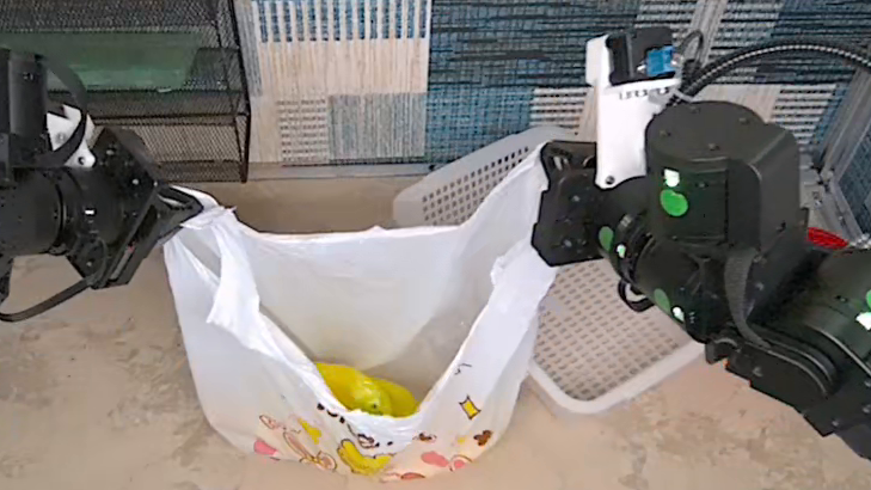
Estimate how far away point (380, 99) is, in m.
1.197
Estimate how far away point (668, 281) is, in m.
0.494
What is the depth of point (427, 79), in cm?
117.3
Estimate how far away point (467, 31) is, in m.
1.120
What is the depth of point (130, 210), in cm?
62.0
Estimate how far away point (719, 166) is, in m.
0.433
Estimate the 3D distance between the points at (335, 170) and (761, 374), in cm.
86.7
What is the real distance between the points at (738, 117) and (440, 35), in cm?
70.4
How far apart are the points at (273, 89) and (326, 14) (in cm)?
13.4
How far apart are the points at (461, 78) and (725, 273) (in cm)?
74.5
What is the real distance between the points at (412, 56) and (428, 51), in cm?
2.0
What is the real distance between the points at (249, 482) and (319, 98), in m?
0.505
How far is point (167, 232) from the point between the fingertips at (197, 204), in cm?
5.9
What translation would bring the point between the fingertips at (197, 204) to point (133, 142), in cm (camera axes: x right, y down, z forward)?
-2.9, -3.8, -8.5
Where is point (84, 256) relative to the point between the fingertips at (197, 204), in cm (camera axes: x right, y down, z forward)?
-6.8, 4.1, -7.1
